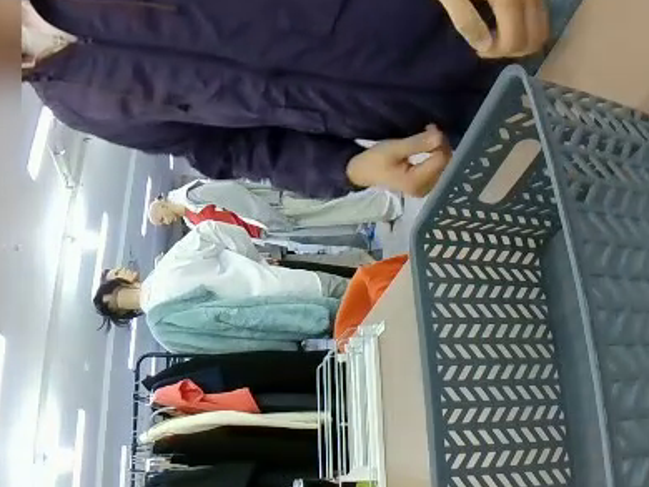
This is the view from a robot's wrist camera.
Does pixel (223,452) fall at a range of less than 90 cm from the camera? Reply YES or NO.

NO

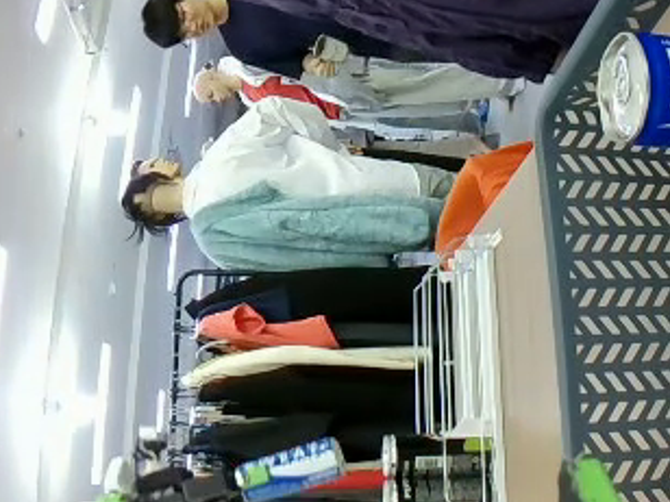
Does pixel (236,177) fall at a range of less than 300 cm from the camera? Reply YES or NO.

YES

